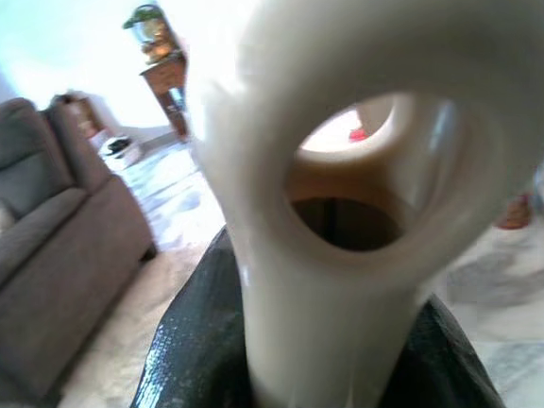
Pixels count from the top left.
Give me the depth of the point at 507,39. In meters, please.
About 0.05 meters.
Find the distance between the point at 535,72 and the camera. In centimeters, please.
It's about 5 centimeters away.
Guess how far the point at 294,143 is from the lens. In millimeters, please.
Depth: 50 millimeters.
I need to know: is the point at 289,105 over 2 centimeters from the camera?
yes
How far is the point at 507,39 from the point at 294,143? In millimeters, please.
Looks like 28 millimeters.
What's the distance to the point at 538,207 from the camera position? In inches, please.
Approximately 39 inches.
